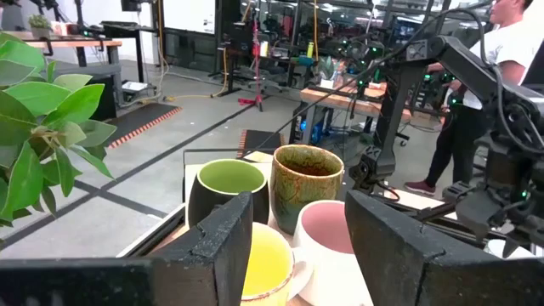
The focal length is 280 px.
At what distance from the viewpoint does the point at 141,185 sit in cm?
241.1

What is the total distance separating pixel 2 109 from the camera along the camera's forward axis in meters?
0.14

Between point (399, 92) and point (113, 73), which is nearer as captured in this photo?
point (399, 92)

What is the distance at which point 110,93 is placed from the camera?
362.8 cm

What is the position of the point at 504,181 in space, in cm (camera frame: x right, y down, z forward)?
(35.6, 4.1, 42.0)

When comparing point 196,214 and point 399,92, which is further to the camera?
point 399,92

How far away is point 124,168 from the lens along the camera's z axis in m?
2.60

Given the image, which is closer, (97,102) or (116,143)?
(97,102)

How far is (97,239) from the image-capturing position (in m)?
1.79

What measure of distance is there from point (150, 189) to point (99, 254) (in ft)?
2.51

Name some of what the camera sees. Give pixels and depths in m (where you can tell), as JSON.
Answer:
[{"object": "person", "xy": [501, 42]}, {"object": "orange mug", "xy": [263, 263], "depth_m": 0.250}]

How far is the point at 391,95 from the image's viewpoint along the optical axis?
61.7cm

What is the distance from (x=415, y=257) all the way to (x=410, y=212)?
0.76 meters

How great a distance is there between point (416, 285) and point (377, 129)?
25.53 inches

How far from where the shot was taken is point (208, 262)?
57 mm

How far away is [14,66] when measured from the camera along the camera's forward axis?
0.16m

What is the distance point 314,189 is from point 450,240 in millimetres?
298

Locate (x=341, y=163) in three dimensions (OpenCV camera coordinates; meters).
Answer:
(0.097, 0.013, 0.401)
